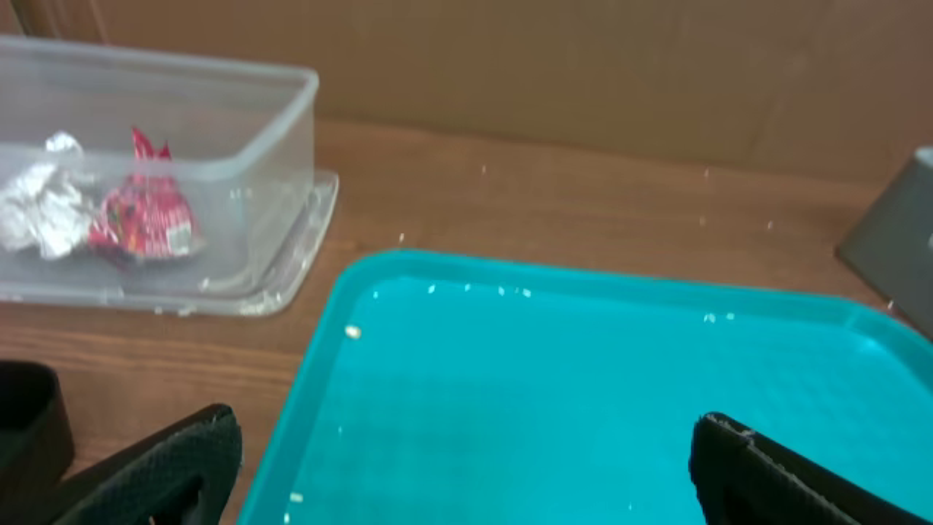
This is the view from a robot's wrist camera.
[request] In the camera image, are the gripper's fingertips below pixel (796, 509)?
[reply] No.
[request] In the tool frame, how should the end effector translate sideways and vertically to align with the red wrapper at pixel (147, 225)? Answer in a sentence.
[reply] Shift 184 mm to the left and 26 mm down.
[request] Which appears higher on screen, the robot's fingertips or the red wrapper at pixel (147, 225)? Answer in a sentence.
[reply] The red wrapper at pixel (147, 225) is higher in the image.
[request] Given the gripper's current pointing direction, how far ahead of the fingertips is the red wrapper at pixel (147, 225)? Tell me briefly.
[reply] Around 180 mm to go.
